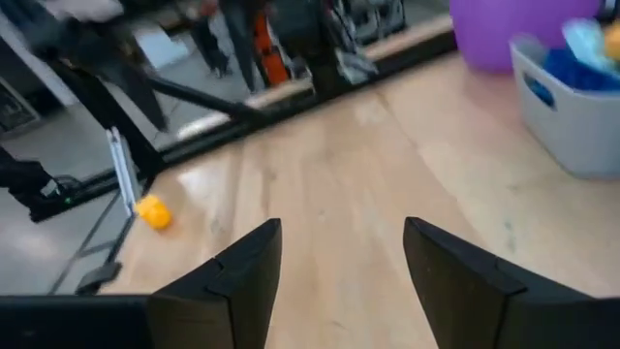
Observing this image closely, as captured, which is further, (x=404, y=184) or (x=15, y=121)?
(x=15, y=121)

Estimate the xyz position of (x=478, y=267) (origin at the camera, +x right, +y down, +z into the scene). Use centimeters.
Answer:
(3.6, 2.0, 6.8)

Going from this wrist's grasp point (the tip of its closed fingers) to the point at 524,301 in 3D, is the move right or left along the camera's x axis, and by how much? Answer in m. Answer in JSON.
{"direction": "right", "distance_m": 0.026}

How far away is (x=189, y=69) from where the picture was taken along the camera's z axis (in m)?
4.55

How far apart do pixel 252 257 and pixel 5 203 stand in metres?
4.58

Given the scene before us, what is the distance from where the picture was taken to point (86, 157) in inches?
118.40

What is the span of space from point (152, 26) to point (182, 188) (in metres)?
0.31

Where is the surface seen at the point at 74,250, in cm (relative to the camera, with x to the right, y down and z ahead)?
(-159.1, 50.1, 207.7)

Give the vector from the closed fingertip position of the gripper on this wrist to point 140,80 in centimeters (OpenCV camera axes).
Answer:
(-12.9, -8.4, 10.6)

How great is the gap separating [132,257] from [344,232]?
292mm

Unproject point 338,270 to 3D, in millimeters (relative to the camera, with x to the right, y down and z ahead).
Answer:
(23, 84, 277)

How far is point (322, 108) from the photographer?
0.54 metres

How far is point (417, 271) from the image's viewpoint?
0.09m

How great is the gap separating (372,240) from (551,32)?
0.33 metres

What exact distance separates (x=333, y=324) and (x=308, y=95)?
1.294 feet

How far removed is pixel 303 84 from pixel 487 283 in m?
0.57

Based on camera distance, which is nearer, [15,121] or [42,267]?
[42,267]

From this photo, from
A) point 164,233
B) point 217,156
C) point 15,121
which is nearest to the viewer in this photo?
point 164,233

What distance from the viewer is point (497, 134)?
0.33 metres

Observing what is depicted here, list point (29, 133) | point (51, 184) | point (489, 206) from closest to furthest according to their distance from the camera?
1. point (489, 206)
2. point (51, 184)
3. point (29, 133)

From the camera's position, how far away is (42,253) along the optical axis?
2.21 m

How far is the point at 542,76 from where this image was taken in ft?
0.82

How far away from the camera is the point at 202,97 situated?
516 mm

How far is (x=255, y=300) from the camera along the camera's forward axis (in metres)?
0.07

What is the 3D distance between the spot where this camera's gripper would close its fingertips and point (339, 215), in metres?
0.22

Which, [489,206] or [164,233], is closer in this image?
[489,206]

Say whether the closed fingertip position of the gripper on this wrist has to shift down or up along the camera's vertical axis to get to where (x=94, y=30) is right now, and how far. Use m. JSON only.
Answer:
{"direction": "up", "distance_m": 0.114}
